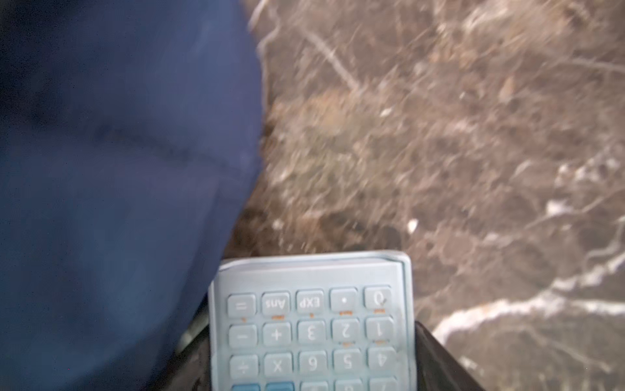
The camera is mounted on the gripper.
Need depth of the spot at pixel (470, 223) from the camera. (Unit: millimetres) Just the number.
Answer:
101
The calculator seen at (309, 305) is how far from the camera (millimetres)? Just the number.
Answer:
82
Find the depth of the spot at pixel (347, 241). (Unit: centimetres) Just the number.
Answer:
10.0
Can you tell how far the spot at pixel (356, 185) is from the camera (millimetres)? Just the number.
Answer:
101
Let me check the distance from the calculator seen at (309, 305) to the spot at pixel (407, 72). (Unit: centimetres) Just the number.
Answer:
10.5
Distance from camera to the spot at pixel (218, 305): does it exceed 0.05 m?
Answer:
Yes
